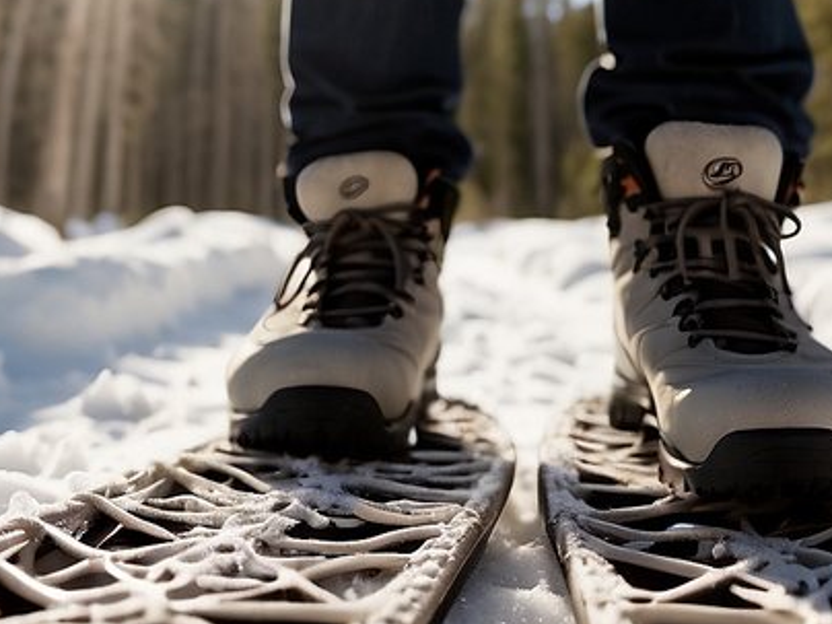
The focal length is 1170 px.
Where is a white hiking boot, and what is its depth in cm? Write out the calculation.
Pixel: (725, 326)
Endpoints: (657, 130), (789, 495)
Size in pixels = √((789 − 657)² + (495 − 130)²) = 388 px
Real size ≈ 21.9 cm
Distance from the camera = focal length × real size / size in pixels = 1170 × 21.9 / 388 = 66.0 cm
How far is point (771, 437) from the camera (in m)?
0.578
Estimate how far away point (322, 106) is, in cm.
81.8
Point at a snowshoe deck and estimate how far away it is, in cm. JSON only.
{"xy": [151, 620], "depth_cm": 44.7}
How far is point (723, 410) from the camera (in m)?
0.585
